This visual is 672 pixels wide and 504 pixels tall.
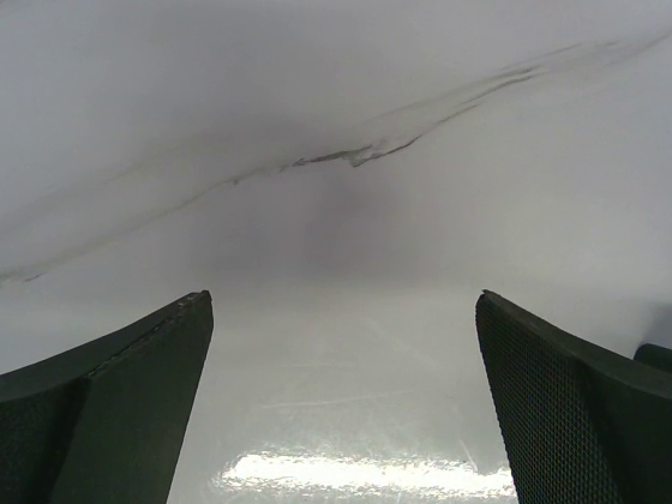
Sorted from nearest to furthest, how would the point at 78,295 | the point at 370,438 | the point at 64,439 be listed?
1. the point at 64,439
2. the point at 78,295
3. the point at 370,438

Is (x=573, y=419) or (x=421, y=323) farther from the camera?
(x=421, y=323)

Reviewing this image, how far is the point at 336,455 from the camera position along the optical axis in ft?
0.656

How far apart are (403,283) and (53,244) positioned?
13.9cm

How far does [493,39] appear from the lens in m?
0.202

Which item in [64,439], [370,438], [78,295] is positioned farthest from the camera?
[370,438]

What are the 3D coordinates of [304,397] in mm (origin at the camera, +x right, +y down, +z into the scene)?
(-13, 61, 197)

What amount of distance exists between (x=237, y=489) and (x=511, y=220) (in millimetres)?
163

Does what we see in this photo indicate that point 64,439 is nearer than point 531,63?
Yes

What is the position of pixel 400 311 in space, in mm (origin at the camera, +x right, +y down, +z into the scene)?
(28, 25, 201)

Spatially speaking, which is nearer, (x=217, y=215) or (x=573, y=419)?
(x=573, y=419)

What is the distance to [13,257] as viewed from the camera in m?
0.177

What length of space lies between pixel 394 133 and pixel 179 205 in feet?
0.304

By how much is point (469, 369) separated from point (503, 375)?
0.277 ft

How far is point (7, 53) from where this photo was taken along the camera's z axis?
0.173m

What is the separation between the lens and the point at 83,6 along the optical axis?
0.578ft

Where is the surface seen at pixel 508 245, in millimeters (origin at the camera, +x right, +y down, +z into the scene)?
(77, -3, 208)

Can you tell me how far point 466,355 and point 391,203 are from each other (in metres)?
0.075

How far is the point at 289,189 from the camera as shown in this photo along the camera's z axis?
0.628 ft

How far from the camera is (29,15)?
6.83 inches

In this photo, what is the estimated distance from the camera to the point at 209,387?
19.1 centimetres

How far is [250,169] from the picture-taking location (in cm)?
18.9

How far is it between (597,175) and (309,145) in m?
0.133
